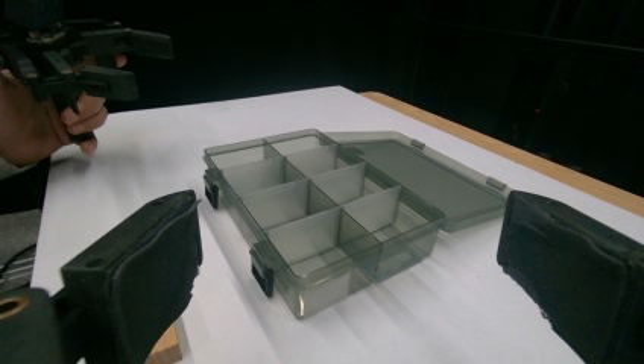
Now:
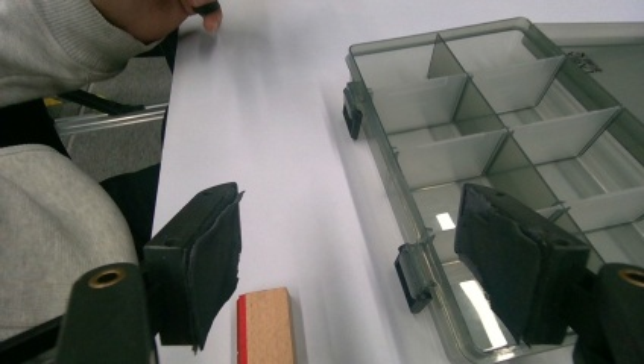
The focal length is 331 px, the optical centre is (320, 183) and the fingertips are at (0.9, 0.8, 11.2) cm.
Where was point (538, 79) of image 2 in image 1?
[328, 158]
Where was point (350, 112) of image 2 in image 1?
[209, 189]
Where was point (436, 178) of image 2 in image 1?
[275, 220]
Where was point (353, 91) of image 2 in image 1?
[209, 174]
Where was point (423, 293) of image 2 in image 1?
[267, 269]
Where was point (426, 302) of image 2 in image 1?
[271, 278]
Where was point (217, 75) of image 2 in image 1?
[94, 184]
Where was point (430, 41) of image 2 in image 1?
[260, 144]
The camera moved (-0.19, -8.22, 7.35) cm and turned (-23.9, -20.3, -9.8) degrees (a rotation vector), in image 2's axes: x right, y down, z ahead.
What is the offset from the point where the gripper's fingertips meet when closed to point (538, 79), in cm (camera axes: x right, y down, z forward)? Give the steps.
Same point in image 1: (328, 158)
Lens distortion: small
Without the rotation = (328, 158) rotated by (23.9, 20.3, 9.8) degrees = (482, 9)
Shift in y = 9 - 79 = -70 px
Pixels from centre = 9 - 183 = -174 px
Depth = (focal length * move down - pixels from centre * move ahead) / shift = (331 * (-8.22) - (-174) * 7.35) / (-70) = (-2720.82 - (-1278.9)) / (-70) = -1441.92 / (-70) = 20.6 cm
Right of the camera = (x - centre x) * depth / focal length = (538 - 320) * 20.6 / 331 = 13.6 cm
Down from the camera = (y - centre y) * depth / focal length = (79 - 183) * 20.6 / 331 = -6.5 cm
Offset = (right, down, depth) - fingertips = (13.6, -6.5, 20.6) - (0.9, 0.8, 11.2) = (12.7, -7.3, 9.4) cm
Would closing now pinch that exact spot? no
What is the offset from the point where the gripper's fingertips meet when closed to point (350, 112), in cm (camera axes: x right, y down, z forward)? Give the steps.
Same point in image 1: (209, 189)
Lens distortion: small
Without the rotation = (209, 189) rotated by (23.9, 20.3, 9.8) degrees = (340, 36)
Shift in y = 36 - 112 = -76 px
Pixels from centre = 36 - 183 = -147 px
Depth = (focal length * move down - pixels from centre * move ahead) / shift = (331 * (-8.22) - (-147) * 7.35) / (-76) = (-2720.82 - (-1080.45)) / (-76) = -1640.37 / (-76) = 21.6 cm
Right of the camera = (x - centre x) * depth / focal length = (350 - 320) * 21.6 / 331 = 2.0 cm
Down from the camera = (y - centre y) * depth / focal length = (112 - 183) * 21.6 / 331 = -4.6 cm
Offset = (right, down, depth) - fingertips = (2.0, -4.6, 21.6) - (0.9, 0.8, 11.2) = (1.1, -5.4, 10.4) cm
Would closing now pinch that exact spot? no
